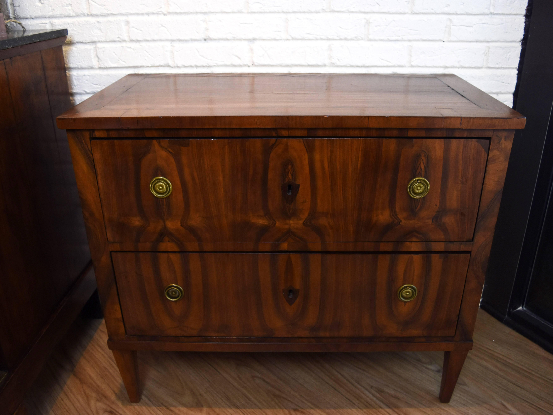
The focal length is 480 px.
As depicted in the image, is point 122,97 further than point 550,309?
No

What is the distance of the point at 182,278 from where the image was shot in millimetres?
1009

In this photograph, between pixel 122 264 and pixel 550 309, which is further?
pixel 550 309

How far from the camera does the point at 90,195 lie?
3.04 feet

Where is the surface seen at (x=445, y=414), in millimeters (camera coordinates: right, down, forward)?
(410, 501, 1150)

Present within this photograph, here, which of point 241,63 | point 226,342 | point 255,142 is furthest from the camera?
point 241,63

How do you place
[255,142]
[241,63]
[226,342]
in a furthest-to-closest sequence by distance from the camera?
[241,63], [226,342], [255,142]

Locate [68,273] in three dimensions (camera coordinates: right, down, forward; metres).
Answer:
(-0.56, 0.18, 1.30)

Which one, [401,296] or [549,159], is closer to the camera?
[401,296]

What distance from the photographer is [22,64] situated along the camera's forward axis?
1054 millimetres

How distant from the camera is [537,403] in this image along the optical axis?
117cm

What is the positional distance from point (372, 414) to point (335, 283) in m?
0.39

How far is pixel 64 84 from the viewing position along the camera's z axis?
4.22ft

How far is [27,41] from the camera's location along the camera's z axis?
1.06 m

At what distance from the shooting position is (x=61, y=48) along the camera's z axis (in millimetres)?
1265

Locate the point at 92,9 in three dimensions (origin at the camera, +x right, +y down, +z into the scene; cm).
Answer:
(-48, -52, 126)

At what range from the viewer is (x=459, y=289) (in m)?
1.00

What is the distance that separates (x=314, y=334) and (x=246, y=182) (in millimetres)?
394

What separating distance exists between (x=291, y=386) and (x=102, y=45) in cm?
104

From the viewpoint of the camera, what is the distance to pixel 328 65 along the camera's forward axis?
131cm

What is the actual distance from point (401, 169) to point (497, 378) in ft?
2.38

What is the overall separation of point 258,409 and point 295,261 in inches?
17.1

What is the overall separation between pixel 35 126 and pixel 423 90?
2.93 feet
